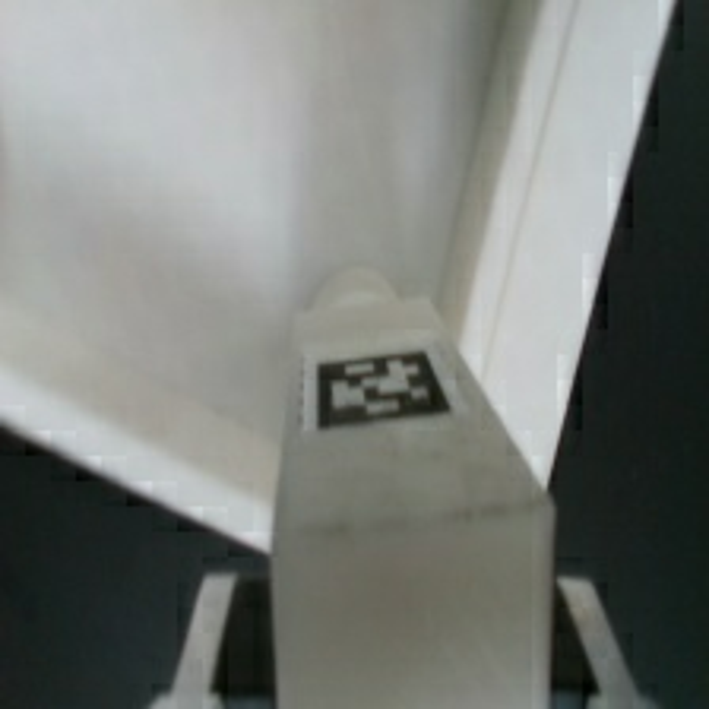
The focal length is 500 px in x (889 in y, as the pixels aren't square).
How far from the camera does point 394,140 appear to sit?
137mm

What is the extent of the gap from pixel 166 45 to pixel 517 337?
0.324ft

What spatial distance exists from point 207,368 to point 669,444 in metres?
0.139

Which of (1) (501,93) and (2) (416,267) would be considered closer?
(1) (501,93)

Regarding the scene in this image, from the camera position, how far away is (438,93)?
13.6 centimetres

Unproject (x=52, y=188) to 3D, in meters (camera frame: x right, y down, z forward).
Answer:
(-0.082, -0.024, 0.134)

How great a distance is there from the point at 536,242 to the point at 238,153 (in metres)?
0.078

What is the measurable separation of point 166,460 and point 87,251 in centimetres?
4.2

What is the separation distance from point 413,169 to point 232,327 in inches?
2.22

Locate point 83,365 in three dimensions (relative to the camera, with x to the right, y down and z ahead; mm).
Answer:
(-77, 3, 139)

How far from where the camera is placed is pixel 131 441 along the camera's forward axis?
12.5 cm

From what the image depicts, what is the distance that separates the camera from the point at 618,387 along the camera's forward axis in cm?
15.0

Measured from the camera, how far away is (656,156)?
5.58 inches

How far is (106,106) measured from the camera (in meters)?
0.132

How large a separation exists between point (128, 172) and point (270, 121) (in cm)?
3.9

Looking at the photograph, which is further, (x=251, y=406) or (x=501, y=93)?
(x=251, y=406)

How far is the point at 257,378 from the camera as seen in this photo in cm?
14.3

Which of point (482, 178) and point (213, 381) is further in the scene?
point (213, 381)

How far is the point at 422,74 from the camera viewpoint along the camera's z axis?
0.444 feet

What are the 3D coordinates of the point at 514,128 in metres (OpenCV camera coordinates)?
(0.035, -0.028, 0.113)

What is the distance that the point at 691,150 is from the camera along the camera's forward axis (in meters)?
0.142
